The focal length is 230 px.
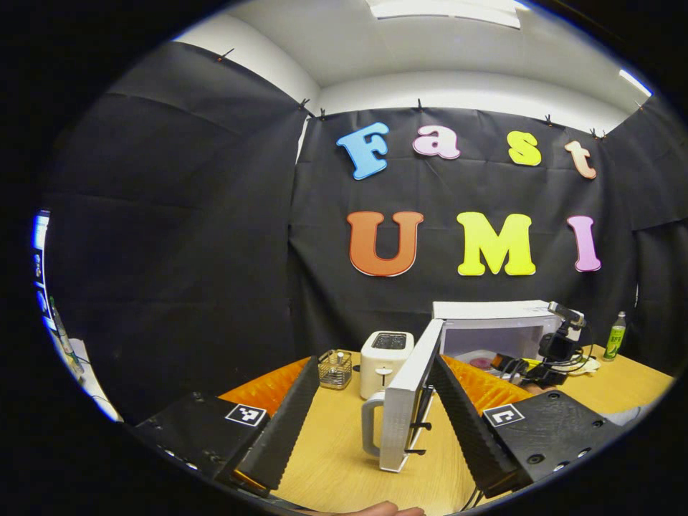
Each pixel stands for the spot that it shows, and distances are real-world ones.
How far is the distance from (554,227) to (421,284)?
0.663 meters

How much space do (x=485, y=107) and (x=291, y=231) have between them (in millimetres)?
1288

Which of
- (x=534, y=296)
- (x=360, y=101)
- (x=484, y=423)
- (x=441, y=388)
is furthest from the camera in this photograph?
(x=360, y=101)

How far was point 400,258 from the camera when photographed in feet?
2.842

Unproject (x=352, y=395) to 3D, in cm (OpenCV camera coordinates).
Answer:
(0.5, 38.7, 47.4)

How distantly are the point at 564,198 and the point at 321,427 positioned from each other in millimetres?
1269

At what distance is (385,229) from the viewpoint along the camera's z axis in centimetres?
90.0

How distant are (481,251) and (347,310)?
595 millimetres

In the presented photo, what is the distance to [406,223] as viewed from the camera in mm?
880

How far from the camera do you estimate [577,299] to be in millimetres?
561

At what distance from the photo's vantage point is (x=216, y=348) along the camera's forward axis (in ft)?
2.115

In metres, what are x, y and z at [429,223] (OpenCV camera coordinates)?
(0.337, -0.156, 0.855)

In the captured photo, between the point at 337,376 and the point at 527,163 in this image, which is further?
the point at 527,163

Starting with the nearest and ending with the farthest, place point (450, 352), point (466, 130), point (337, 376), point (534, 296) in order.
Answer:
point (450, 352) < point (337, 376) < point (534, 296) < point (466, 130)

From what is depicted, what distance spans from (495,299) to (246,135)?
4.041 ft

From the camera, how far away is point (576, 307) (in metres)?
0.557

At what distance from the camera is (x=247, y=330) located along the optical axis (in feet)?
2.471

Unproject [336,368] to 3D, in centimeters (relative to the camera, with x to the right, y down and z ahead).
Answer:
(-2.9, 31.3, 51.8)

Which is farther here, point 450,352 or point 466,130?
point 466,130

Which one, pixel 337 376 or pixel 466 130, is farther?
pixel 466 130

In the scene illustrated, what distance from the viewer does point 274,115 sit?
837 mm

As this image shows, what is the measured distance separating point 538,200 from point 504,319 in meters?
0.733

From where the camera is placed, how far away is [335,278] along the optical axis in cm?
91.5
